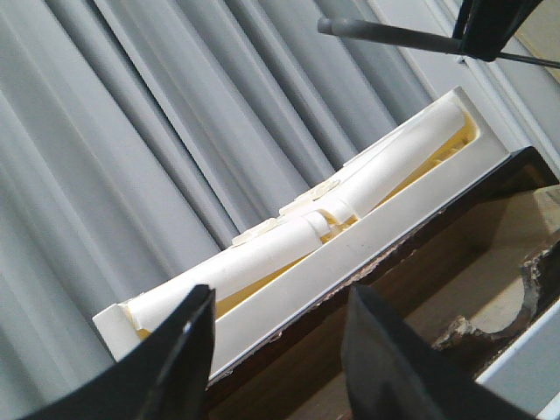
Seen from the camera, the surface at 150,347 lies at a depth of 0.080 meters.
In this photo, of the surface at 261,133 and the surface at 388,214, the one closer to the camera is the surface at 388,214.
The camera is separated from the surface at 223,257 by 0.300 meters.
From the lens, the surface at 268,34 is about 0.927 meters away.
